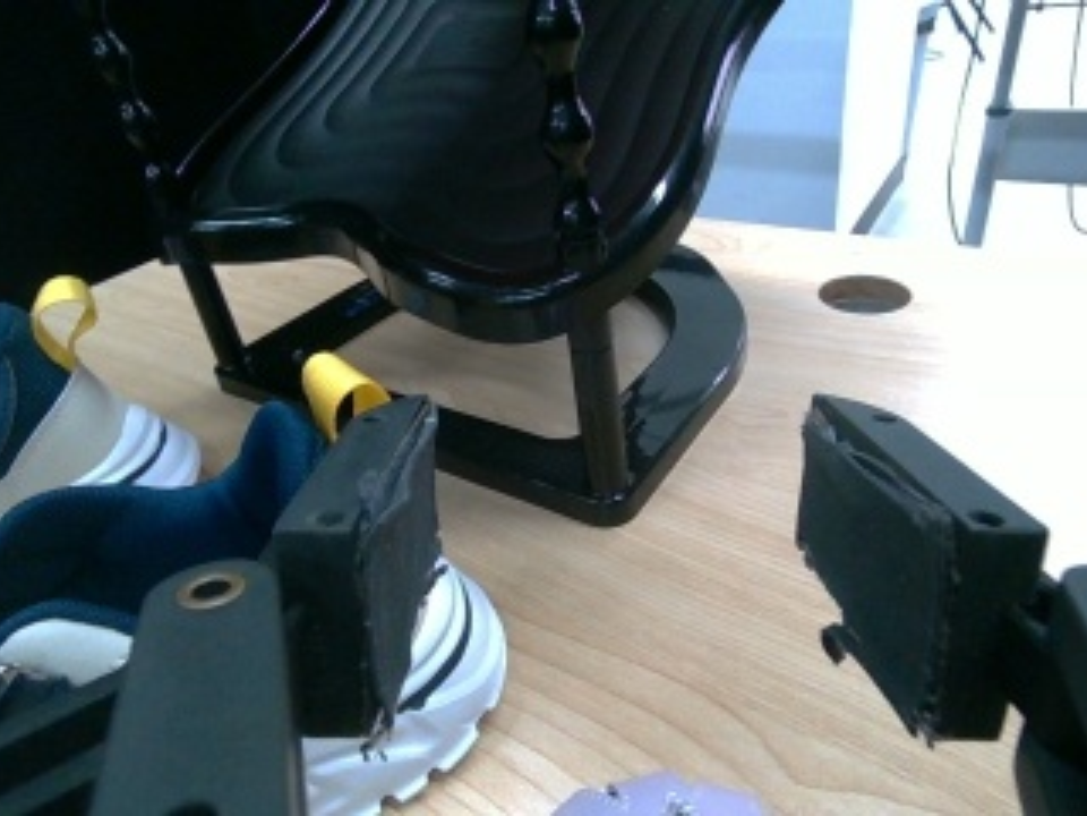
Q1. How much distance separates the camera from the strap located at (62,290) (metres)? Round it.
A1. 0.28

